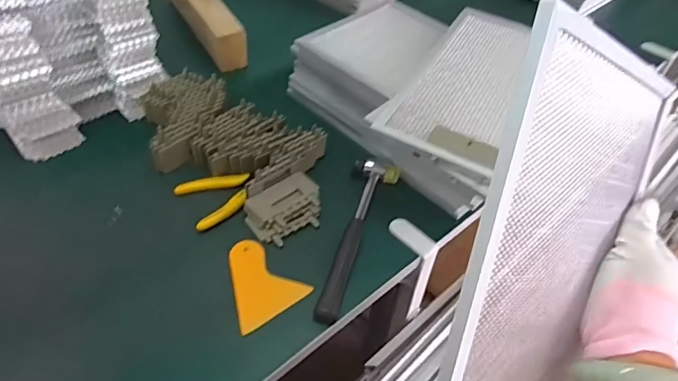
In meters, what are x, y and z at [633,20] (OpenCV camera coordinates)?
(0.704, -0.408, 1.139)

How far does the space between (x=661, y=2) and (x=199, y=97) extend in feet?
3.529

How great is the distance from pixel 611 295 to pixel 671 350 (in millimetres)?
49

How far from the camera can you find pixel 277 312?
1.634ft

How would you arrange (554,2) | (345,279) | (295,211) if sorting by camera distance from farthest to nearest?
(295,211), (345,279), (554,2)

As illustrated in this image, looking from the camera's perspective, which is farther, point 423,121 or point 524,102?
point 423,121

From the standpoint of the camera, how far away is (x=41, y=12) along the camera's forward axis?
0.571 m

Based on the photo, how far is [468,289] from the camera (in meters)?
0.264

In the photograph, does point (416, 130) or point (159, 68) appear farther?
point (159, 68)

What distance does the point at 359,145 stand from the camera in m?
0.681

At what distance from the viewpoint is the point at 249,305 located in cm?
49.7

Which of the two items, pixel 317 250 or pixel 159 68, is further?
pixel 159 68

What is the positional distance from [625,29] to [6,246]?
1317 millimetres

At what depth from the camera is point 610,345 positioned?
330mm

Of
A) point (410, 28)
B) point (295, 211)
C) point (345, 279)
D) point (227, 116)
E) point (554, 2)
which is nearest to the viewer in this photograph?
point (554, 2)

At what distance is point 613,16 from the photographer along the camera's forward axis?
45.88 inches

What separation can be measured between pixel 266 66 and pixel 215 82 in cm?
15.2

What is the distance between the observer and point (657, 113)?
0.369 metres

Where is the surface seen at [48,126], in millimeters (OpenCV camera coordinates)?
(-369, -82, 603)

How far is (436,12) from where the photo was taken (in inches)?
43.82

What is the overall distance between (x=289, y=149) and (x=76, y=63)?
0.309 metres

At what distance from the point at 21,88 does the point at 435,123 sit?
1.601 ft

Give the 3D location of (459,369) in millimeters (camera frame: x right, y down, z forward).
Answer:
(68, 101, 269)
